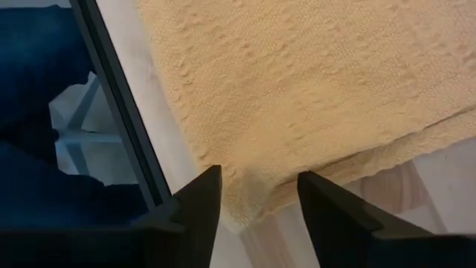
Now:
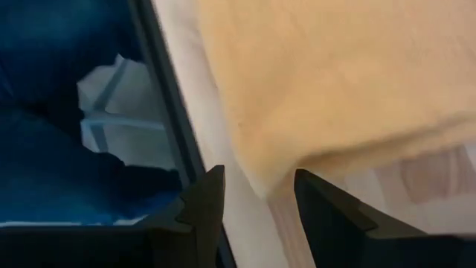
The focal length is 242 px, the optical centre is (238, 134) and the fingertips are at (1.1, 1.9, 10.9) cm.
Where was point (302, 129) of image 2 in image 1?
[265, 158]
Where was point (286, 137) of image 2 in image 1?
[250, 167]
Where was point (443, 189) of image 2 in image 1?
[398, 204]
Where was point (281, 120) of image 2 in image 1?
[244, 151]
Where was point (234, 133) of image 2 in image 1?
[196, 166]
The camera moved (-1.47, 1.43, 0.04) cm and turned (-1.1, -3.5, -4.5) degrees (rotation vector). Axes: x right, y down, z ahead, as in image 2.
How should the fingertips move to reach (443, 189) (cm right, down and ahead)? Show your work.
Match in image 1: (398, 204)
Lens distortion: small
With the camera's turn undone = (398, 204) rotated by (1.1, 3.5, 4.5) degrees = (413, 215)
Shift in x = 413 − 443 = -30 px
Pixels from centre = 413 − 238 = 175 px
Depth = (focal length × move right − pixels from centre × move ahead) ÷ shift = (242 × (-1.47) − 175 × 0.04) ÷ (-30) = (-355.74 − 7) ÷ (-30) = -362.74 ÷ (-30) = 12.1 cm
Right of the camera ≈ 10.4 cm
Down from the camera ≈ 2.8 cm
From the fingertips = (right, down, depth) − fingertips = (10.4, 2.8, 12.1) − (1.1, 1.9, 10.9) = (9.3, 0.9, 1.2) cm
Is that point where the fingertips would close? no
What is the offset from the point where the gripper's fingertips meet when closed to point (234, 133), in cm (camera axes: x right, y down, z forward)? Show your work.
Match in image 1: (196, 166)
Lens distortion: small
With the camera's turn undone = (196, 166) rotated by (1.1, 3.5, 4.5) degrees = (209, 158)
Shift in x = 209 − 234 = -25 px
Pixels from centre = 209 − 238 = -29 px
Depth = (focal length × move right − pixels from centre × move ahead) ÷ shift = (242 × (-1.47) − (-29) × 0.04) ÷ (-25) = (-355.74 − (-1.16)) ÷ (-25) = -354.58 ÷ (-25) = 14.2 cm
Right of the camera = (x − centre x) × depth ÷ focal length = (234 − 238) × 14.2 ÷ 242 = -0.2 cm
Down from the camera = (y − centre y) × depth ÷ focal length = (133 − 134) × 14.2 ÷ 242 = -0.1 cm
From the fingertips = (right, down, depth) − fingertips = (-0.2, -0.1, 14.2) − (1.1, 1.9, 10.9) = (-1.3, -2.0, 3.3) cm
Is that point where the fingertips would close? no
